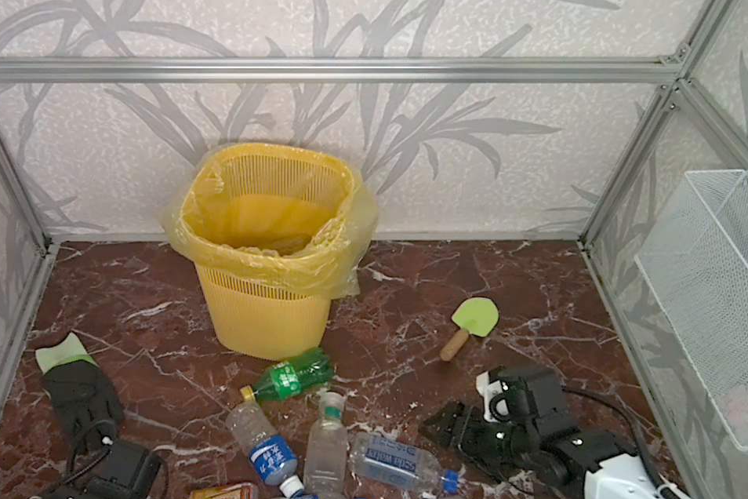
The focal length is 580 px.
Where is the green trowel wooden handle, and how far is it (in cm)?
(479, 315), 110.7 cm
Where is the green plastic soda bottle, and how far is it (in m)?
(312, 369), 0.973 m
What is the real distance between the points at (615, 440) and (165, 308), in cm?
79.1
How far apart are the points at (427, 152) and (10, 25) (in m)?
0.767
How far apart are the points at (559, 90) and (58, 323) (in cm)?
101.7
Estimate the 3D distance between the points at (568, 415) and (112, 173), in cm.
92.1
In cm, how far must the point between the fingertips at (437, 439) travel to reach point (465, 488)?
10.6
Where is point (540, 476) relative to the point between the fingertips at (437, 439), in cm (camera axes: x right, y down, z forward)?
5.9, -1.6, -21.9
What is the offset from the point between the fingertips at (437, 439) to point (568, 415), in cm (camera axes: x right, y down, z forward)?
10.5, -7.7, -18.8
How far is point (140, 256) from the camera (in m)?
1.212
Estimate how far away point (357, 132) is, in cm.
109.8
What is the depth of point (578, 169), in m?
1.163
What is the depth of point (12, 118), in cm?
105.3
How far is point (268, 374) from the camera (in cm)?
98.5
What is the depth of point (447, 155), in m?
1.138
